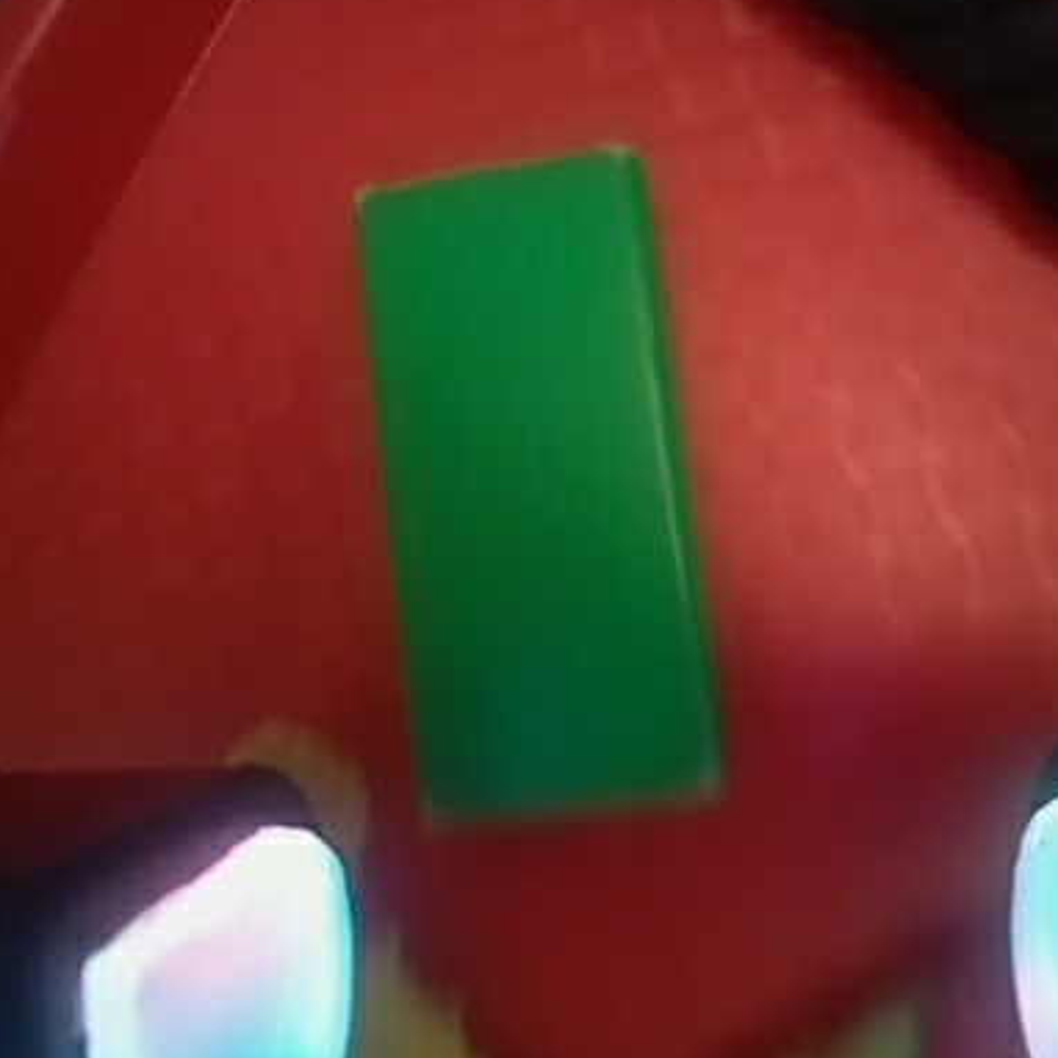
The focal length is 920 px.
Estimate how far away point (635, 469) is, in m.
0.09
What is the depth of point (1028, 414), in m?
0.10
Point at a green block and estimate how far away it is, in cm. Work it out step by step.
Pixel: (527, 433)
Edge pixels: (495, 171), (574, 809)
Size in pixels = sqrt((574 - 495)**2 + (809 - 171)**2) = 643 px
True size ~ 6.3 cm
Distance = focal length * true size / size in pixels = 920 * 6.3 / 643 = 9.0 cm
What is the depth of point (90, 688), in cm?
10.6
